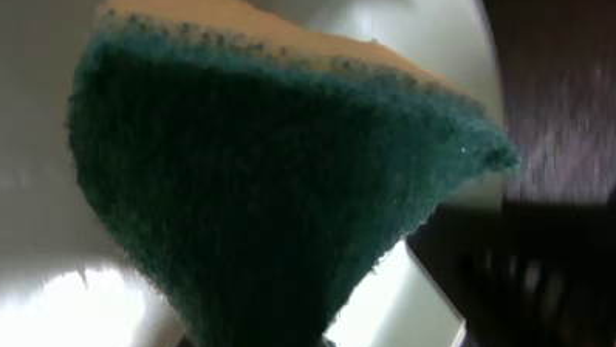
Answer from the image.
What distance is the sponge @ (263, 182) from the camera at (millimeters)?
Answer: 63 mm
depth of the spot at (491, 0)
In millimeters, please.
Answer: 128 mm
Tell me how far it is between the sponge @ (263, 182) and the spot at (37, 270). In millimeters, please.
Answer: 58 mm
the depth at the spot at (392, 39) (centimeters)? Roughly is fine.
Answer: 11 cm
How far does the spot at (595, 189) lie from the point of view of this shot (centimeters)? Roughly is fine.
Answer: 19 cm
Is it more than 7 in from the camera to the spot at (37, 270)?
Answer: no
